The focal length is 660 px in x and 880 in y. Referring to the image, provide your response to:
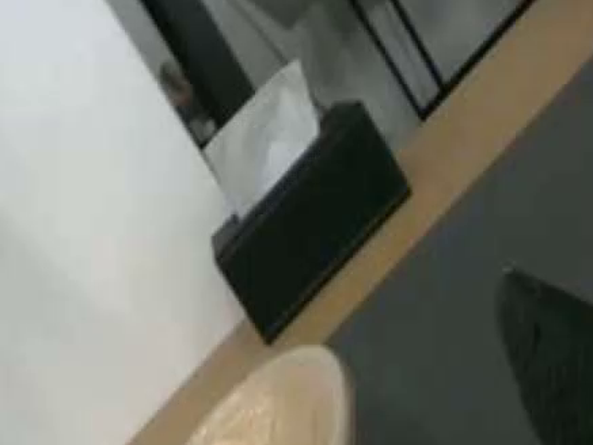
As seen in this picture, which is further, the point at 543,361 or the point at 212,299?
the point at 212,299

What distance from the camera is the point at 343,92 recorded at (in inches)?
112.95

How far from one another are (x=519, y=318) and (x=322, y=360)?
0.28m

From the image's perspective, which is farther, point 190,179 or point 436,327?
point 190,179

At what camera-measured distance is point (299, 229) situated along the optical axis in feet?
2.28

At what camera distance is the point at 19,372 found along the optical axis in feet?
2.66

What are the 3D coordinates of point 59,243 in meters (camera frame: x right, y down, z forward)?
(-0.301, 0.019, 0.810)

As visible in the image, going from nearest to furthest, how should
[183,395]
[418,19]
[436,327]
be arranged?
[436,327] < [183,395] < [418,19]

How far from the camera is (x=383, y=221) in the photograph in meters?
0.71

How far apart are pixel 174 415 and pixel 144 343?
0.322 ft

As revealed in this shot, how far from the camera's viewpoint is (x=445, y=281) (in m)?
0.53

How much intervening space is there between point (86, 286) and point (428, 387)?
51.6 centimetres

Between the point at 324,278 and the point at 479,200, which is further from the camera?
the point at 324,278

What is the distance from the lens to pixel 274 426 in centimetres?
43.4

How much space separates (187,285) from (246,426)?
1.353 ft

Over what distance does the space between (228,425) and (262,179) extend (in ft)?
1.05

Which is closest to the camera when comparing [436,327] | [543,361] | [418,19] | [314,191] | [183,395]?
[543,361]

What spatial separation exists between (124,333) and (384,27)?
2.20m

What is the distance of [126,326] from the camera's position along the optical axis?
0.83m

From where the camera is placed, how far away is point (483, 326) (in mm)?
447

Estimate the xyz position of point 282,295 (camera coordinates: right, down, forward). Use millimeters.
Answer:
(-16, 57, 698)

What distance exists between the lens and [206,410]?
71.3 centimetres

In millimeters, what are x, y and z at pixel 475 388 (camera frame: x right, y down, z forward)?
(104, 75, 410)
